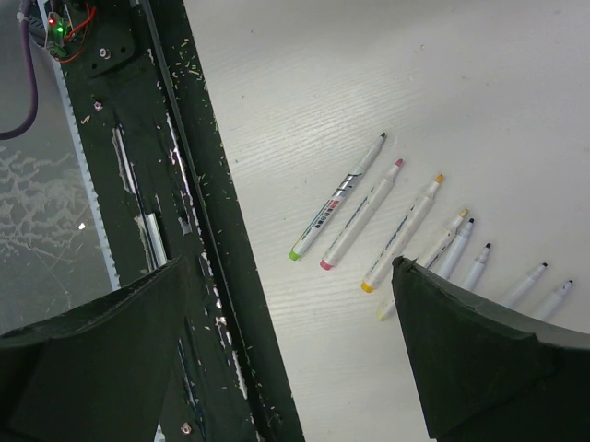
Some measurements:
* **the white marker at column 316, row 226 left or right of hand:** right
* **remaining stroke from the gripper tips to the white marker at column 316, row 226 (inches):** 4.4
